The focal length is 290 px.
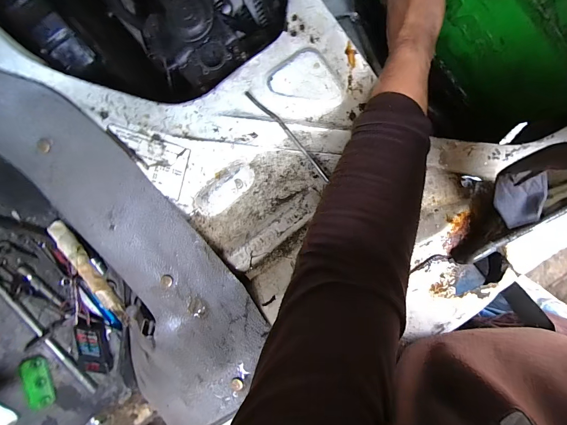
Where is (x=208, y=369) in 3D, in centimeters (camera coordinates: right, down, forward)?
(-9.7, 20.3, 37.9)

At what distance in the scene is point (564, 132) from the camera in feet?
1.058

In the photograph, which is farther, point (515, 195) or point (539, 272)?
point (539, 272)

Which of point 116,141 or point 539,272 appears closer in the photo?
point 116,141

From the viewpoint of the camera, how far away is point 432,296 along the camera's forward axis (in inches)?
14.29

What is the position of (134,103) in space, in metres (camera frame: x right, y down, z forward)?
(-0.184, -0.134, 0.361)

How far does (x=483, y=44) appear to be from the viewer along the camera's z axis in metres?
0.371

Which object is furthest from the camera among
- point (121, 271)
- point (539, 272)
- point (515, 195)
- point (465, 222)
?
point (539, 272)

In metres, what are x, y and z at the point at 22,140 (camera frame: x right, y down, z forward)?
(-0.324, -0.089, 0.363)

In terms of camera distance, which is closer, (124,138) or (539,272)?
(124,138)

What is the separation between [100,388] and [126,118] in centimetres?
56.0

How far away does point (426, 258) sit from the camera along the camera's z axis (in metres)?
0.355

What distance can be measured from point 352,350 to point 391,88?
0.845 feet

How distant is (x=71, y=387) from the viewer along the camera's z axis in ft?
1.922

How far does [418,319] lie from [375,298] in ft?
0.620

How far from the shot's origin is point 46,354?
0.562 meters

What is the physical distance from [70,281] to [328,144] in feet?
1.801

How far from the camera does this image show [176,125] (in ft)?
1.181

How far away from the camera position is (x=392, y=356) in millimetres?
223

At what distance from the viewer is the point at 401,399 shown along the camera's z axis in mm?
235

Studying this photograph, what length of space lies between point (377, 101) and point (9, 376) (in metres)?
0.808

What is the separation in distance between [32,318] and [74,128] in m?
0.423

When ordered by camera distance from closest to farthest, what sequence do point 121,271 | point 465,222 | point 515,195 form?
point 515,195 < point 465,222 < point 121,271
